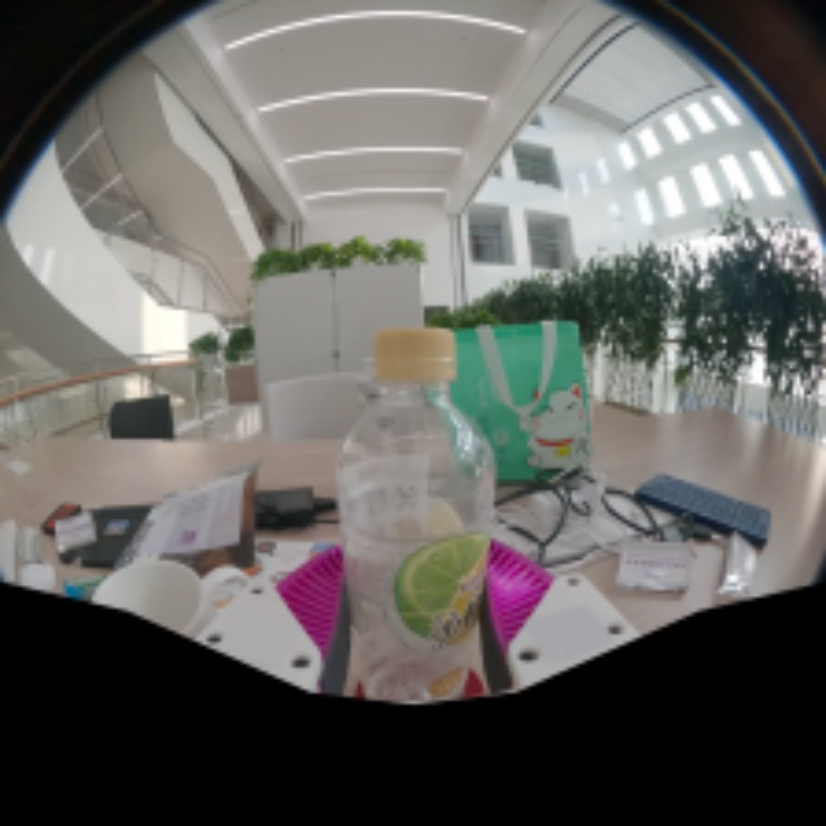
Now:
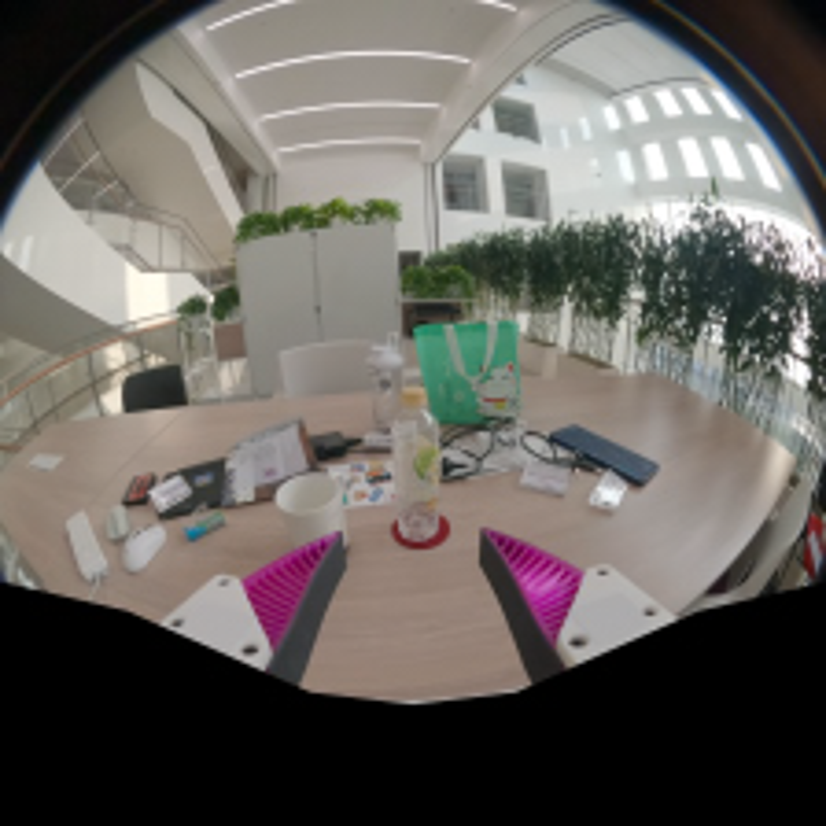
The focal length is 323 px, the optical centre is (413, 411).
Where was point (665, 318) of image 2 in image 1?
[705, 352]
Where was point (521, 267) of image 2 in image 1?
[551, 313]
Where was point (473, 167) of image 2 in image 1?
[498, 218]
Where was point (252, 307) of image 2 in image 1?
[266, 349]
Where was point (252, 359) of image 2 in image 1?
[264, 405]
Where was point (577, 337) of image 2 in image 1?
[613, 384]
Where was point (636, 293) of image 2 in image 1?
[672, 328]
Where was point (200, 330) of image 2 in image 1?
[213, 369]
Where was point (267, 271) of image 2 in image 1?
[283, 311]
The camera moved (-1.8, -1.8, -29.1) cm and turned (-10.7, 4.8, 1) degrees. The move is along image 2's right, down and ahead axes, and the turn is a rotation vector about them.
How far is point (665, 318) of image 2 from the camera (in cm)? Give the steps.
In image 1: (705, 352)
Lens distortion: too large to triangulate
Depth ≈ 197.4 cm
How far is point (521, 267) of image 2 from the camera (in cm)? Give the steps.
In image 1: (551, 313)
Lens distortion: too large to triangulate
Depth ≈ 385.0 cm
